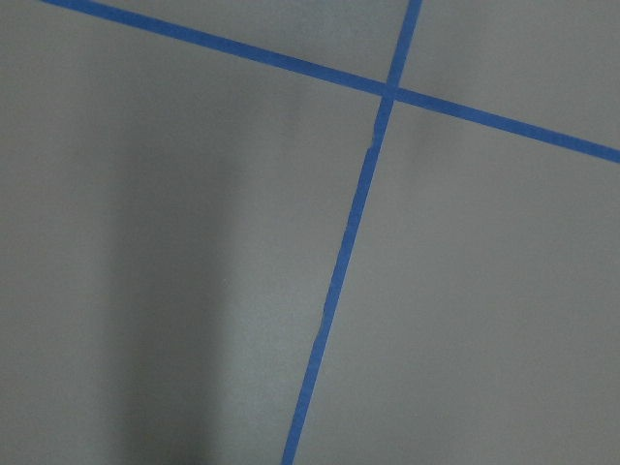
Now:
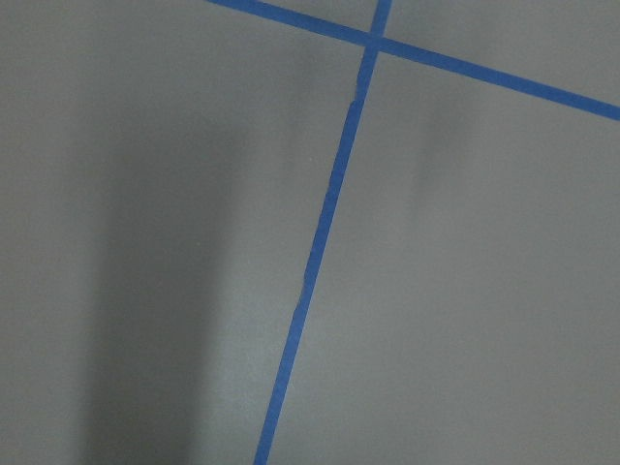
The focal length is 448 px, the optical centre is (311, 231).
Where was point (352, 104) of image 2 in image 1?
[369, 149]
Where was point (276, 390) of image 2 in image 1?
[297, 416]
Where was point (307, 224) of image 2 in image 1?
[326, 261]
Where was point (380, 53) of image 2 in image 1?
[395, 102]
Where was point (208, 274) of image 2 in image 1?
[234, 308]
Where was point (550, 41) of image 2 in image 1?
[556, 89]
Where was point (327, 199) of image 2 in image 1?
[346, 238]
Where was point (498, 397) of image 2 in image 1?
[505, 422]
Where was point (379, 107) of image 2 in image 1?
[394, 152]
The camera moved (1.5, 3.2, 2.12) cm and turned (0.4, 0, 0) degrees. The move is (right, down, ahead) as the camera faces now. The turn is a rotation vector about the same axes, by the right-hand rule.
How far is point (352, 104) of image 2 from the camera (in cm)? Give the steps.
Match in image 1: (369, 149)
Lens distortion: small
With the camera's turn undone = (369, 149) rotated by (-0.4, 0, 0) degrees = (369, 152)
Shift in y = 152 - 104 = 48 px
Pixels from centre = 152 - 231 = -79 px
Depth = (focal length · move down - pixels from centre · move ahead) / shift = (448 · 3.2 - (-79) · 2.12) / 48 = (1433.6 - (-167.48)) / 48 = 1601.08 / 48 = 33.4 cm
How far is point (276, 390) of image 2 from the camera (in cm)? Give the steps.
Match in image 1: (297, 416)
Lens distortion: small
With the camera's turn undone = (297, 416) rotated by (-0.4, 0, 0) degrees = (297, 420)
Shift in y = 420 - 390 = 30 px
Pixels from centre = 420 - 231 = 189 px
Depth = (focal length · move down - pixels from centre · move ahead) / shift = (448 · 3.2 - 189 · 2.12) / 30 = (1433.6 - 400.68) / 30 = 1032.92 / 30 = 34.4 cm
